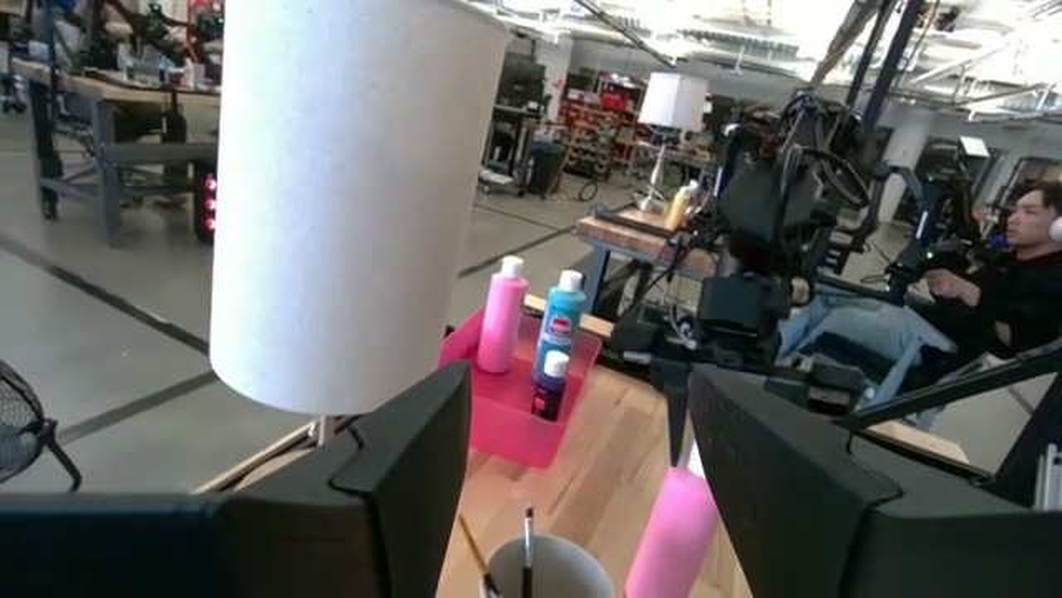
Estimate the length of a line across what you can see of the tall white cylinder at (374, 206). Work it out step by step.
Physical span ≈ 14.3 cm
Edges: (218, 199), (469, 211)
Span in pixels = √((469 − 218)² + (211 − 199)²) = 251 px
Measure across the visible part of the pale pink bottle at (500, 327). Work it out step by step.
Physical span ≈ 16.6 cm
Edges: (492, 373), (513, 257)
Span in pixels = √((513 − 492)² + (373 − 257)²) = 118 px
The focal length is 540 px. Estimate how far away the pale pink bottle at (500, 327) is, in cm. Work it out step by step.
Depth = focal length × physical span / span in pixels = 540 × 16.6 / 118 = 76.0 cm
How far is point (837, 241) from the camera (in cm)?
218.8
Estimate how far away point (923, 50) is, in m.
4.45
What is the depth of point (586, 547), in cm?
49.7
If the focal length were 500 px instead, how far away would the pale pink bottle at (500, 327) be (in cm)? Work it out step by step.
Depth = focal length × physical span / span in pixels = 500 × 16.6 / 118 = 70.3 cm
